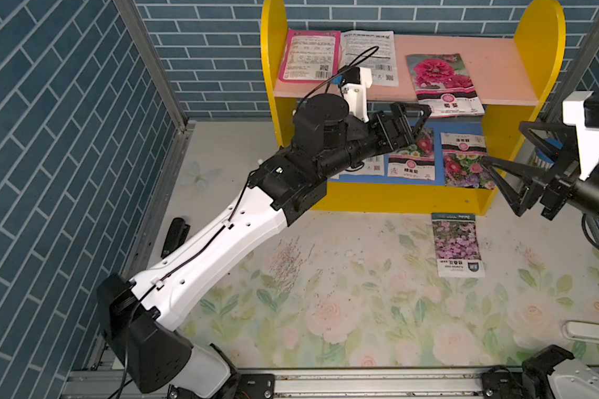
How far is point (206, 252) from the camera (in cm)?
44.3
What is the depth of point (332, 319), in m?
0.852
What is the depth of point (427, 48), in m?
0.804
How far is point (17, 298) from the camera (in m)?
0.655
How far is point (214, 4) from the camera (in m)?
0.970
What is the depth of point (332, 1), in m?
0.966
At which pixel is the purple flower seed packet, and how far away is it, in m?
(458, 253), 0.941 m
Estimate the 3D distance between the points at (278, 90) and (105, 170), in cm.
49.6
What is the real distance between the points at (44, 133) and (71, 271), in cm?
28.4
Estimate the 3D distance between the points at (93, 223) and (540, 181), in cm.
89.2
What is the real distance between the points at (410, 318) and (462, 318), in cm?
11.3
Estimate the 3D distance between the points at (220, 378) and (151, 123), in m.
0.758
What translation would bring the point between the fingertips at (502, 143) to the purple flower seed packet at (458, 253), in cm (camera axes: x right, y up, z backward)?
6.2, -25.5, -43.2
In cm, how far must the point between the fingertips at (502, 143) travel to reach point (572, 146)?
8.5
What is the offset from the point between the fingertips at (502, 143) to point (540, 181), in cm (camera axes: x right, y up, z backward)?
0.4, -4.3, 9.7
